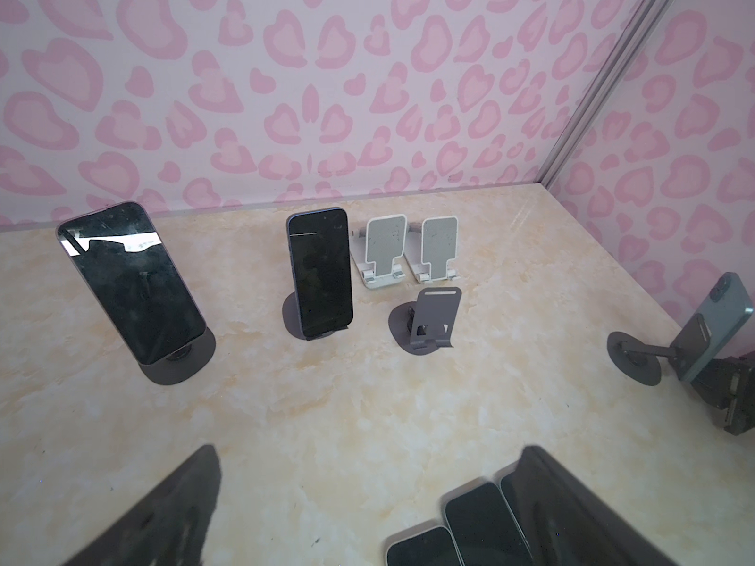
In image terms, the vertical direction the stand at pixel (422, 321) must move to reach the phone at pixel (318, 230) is up.
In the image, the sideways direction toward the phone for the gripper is left.
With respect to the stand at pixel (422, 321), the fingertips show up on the left side of the frame.
